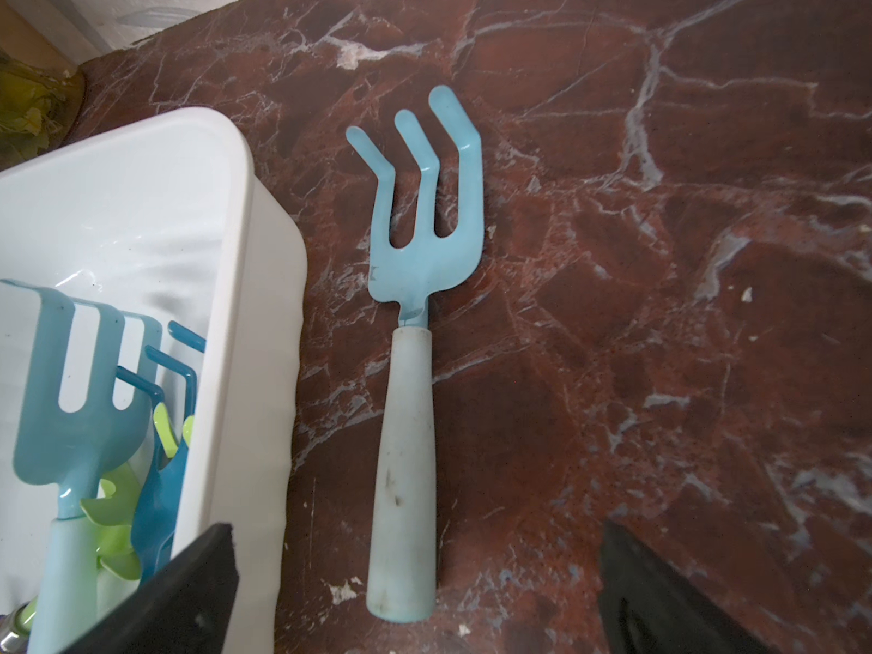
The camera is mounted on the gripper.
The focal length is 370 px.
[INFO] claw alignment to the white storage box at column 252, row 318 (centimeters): left: 6.3 / up: 2.9
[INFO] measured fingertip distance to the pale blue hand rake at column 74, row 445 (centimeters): 17.8
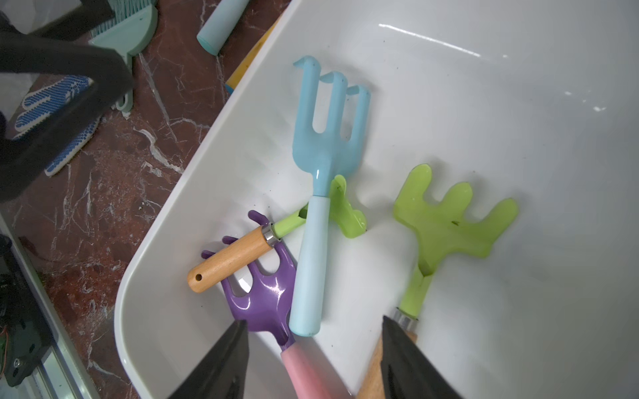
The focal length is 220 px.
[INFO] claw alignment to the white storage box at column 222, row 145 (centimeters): left: 7.1 / up: 4.6
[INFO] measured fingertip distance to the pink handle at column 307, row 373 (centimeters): 10.4
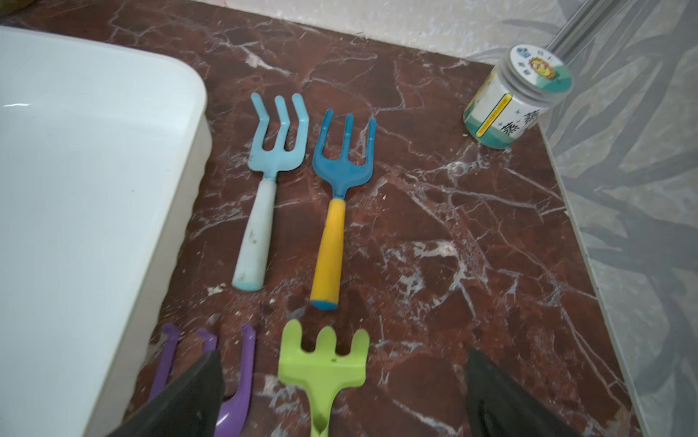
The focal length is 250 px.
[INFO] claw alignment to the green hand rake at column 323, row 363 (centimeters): left: 1.6 / down: 10.1
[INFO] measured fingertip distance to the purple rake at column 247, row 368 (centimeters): 14.3
